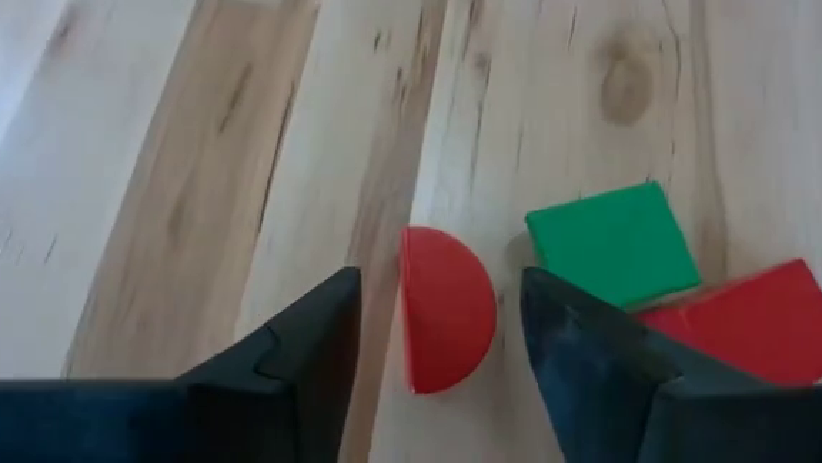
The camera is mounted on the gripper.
- In the camera view, does sliding the small red half-round block at pixel 447,286 away from the green block at pixel 608,236 mean moving it right or left?
- Left
- Sweeping right in the camera image, does the gripper travel toward or away from the green block at pixel 608,236?
- Toward
